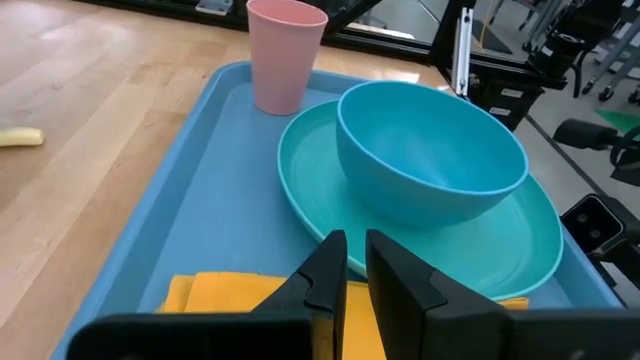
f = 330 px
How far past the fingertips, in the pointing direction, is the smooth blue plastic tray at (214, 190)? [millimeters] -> 164
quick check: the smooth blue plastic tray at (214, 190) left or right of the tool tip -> left
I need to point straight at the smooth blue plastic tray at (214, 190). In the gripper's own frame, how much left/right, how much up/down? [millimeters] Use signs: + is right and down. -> -104, 46
